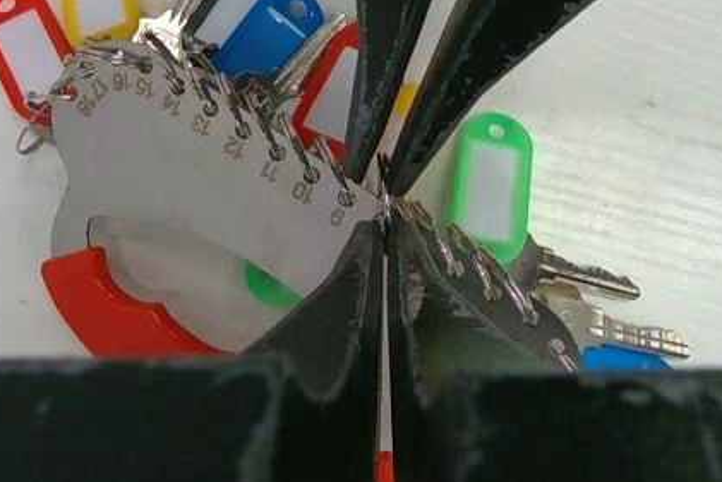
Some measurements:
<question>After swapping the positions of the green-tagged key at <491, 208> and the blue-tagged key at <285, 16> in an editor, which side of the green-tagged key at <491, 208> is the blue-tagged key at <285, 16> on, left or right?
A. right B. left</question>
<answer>A</answer>
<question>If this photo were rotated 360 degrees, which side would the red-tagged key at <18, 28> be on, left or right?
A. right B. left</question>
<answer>B</answer>
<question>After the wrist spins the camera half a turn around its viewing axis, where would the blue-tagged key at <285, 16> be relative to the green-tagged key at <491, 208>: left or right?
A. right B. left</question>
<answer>A</answer>
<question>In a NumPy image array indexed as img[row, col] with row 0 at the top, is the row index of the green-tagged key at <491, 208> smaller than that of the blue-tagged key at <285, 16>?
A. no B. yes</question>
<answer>A</answer>
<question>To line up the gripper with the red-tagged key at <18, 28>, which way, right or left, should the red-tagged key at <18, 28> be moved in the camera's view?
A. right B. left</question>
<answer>A</answer>
